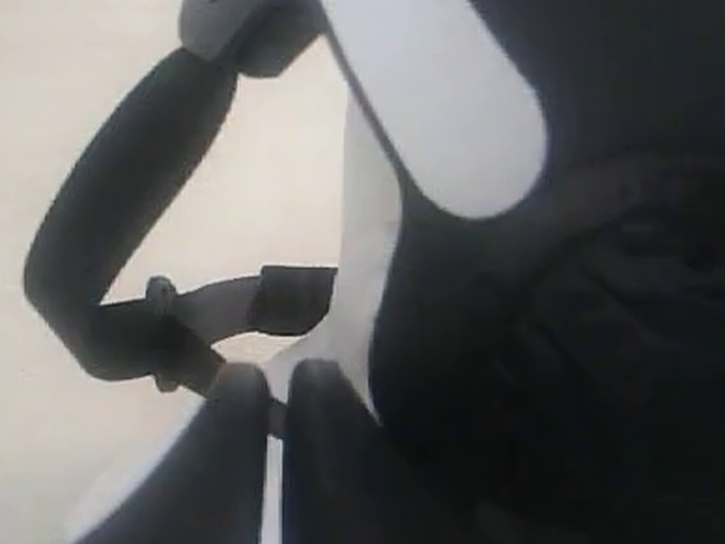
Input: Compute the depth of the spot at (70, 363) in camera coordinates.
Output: Approx. 421 mm
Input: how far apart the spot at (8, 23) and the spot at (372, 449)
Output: Approx. 520 mm
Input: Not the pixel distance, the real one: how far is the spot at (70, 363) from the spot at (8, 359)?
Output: Approx. 27 mm
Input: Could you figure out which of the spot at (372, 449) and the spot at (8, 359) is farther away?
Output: The spot at (8, 359)
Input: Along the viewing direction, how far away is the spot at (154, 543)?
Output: Approx. 73 mm
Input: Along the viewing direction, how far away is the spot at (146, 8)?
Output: Approx. 596 mm
